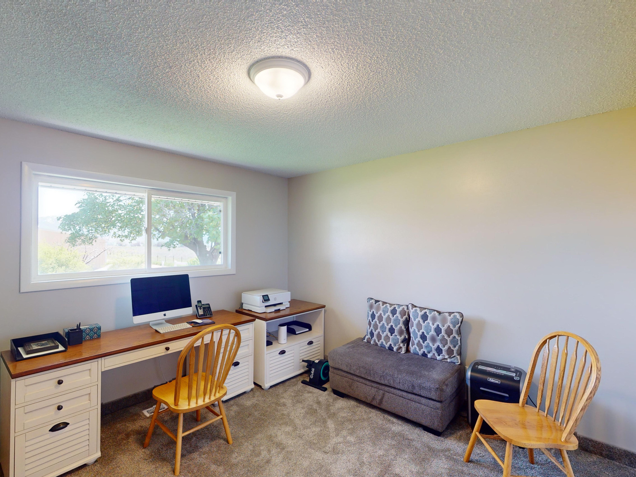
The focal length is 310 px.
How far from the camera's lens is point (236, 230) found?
373 cm

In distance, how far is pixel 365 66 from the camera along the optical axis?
1.63m

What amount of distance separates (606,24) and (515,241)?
1.63 m

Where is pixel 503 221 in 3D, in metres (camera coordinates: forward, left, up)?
(2.73, -1.54, 0.14)

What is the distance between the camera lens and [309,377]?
3.44 meters

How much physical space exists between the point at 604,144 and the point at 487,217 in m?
0.87

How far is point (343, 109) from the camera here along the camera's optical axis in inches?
85.8

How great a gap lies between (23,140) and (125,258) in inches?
47.3

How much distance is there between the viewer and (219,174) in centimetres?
356

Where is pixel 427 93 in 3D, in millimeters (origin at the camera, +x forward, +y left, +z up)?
(1958, -657, 885)

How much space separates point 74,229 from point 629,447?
14.7 ft

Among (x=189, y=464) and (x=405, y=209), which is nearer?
(x=189, y=464)

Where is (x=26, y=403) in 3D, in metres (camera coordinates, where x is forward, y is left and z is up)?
(1.76, 1.75, -0.99)

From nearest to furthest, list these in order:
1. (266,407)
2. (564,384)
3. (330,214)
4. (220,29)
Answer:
1. (220,29)
2. (564,384)
3. (266,407)
4. (330,214)

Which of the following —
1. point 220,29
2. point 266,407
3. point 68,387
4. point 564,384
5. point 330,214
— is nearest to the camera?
point 220,29

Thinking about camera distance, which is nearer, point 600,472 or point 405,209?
point 600,472

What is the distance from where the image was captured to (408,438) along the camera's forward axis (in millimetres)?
2463

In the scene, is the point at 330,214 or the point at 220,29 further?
the point at 330,214

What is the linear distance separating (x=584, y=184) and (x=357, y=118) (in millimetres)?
1718

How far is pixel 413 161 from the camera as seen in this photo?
3246 mm

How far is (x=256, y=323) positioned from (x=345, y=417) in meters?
1.22

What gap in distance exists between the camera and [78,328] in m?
2.25

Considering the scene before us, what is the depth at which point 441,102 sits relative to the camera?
209 centimetres
